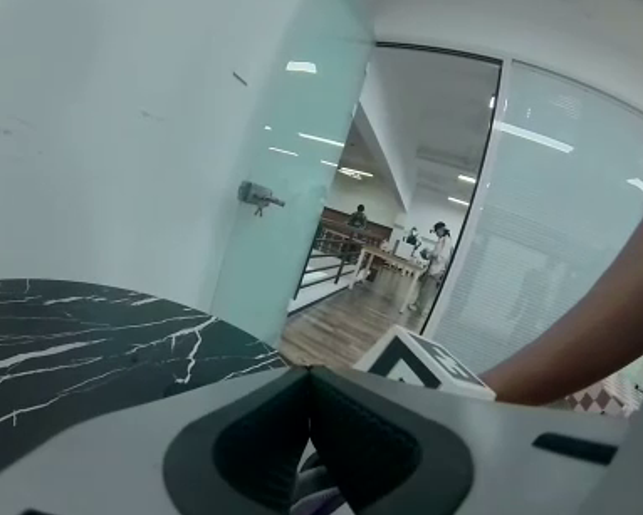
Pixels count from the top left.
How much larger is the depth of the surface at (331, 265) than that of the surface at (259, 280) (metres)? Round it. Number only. 2.2
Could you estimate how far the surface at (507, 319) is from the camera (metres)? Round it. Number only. 1.3
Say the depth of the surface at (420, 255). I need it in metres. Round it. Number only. 3.4
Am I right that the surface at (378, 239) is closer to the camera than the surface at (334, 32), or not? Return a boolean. False
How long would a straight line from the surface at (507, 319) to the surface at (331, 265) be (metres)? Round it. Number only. 2.5
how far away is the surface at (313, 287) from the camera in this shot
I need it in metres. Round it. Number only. 3.2
